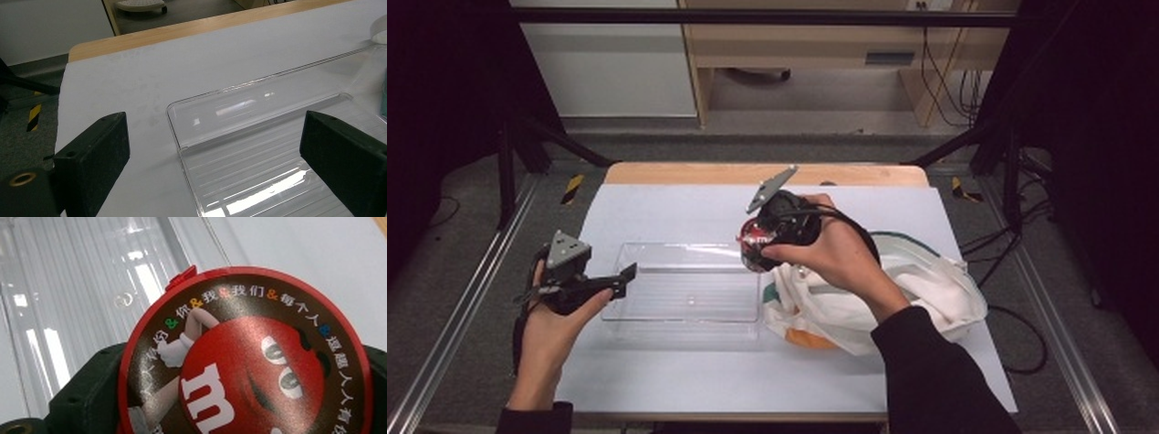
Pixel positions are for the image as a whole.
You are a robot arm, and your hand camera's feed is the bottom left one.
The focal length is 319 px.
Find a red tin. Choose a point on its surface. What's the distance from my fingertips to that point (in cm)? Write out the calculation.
Where the fingertips would meet: pixel (236, 360), depth ≈ 11.2 cm
Red tin: pixel (241, 392), depth ≈ 8.1 cm
Forward = object depth - fingertip depth = 8.1 - 11.2 = -3.1 cm
Right of the fingertips ≈ -0.1 cm
Down from the fingertips ≈ 0.6 cm
Total distance = √(forward² + right² + down²) = √((-3.1)² + (-0.1)² + 0.6²) = 3.2 cm
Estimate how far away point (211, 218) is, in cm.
34.3
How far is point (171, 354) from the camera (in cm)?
8.2
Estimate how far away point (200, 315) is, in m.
0.083
